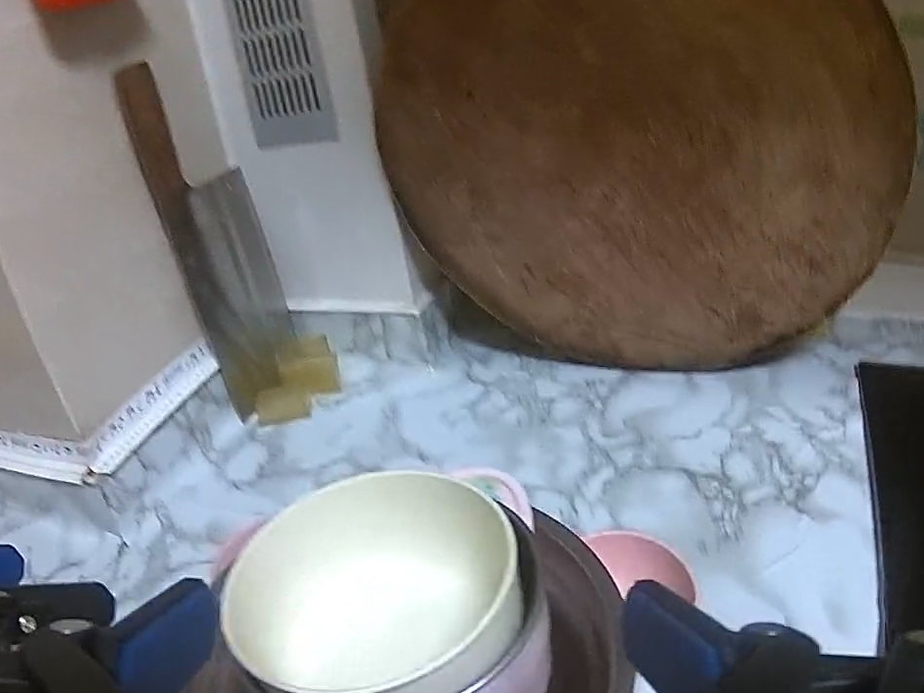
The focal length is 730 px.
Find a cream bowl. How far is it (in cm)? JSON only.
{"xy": [375, 598], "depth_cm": 28.8}
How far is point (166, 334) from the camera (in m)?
0.545
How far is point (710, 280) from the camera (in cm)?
49.4
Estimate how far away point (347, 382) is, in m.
0.625
